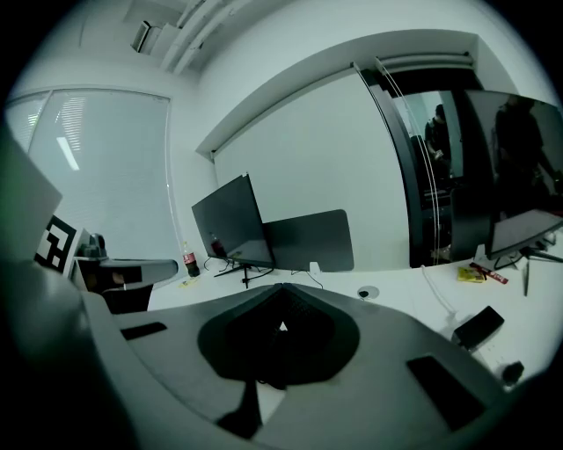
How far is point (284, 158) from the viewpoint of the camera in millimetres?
740

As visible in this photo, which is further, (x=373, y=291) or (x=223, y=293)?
(x=223, y=293)

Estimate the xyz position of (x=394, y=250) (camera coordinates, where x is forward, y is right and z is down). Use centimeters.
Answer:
(51.7, 53.0, 13.7)

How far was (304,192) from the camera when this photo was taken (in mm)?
714

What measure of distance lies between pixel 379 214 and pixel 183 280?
1227 mm

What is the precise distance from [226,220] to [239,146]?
0.664m

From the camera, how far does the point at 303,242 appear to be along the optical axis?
0.536m

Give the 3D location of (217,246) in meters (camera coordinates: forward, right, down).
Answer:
(0.725, -0.378, 0.147)

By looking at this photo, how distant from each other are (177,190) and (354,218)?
1251 millimetres

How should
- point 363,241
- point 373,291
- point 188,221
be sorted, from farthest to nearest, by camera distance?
point 188,221 → point 363,241 → point 373,291

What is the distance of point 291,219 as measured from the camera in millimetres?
543

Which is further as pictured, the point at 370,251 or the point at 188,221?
the point at 188,221

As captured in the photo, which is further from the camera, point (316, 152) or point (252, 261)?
point (316, 152)

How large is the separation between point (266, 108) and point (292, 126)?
0.277 metres

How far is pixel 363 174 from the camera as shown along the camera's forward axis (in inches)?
21.27

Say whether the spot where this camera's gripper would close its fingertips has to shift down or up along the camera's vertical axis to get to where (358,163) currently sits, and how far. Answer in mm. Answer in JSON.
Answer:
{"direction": "up", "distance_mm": 320}

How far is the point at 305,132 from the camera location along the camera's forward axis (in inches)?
25.28

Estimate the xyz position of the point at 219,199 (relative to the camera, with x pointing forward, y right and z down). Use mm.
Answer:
(583, -294, -100)

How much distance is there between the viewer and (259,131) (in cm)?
80.5

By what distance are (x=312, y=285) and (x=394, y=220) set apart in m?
0.465

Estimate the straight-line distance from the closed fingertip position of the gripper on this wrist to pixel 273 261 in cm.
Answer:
41.0

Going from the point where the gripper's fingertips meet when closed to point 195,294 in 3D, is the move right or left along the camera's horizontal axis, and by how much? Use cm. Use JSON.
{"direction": "left", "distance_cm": 42.2}

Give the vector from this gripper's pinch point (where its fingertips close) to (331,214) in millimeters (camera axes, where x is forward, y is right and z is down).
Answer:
(345, 177, -76)

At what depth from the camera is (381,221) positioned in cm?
53.3

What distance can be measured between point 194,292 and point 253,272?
336 millimetres

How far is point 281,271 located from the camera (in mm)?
644

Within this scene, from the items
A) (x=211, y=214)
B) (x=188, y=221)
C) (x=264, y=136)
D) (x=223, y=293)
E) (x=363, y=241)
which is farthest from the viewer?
(x=188, y=221)
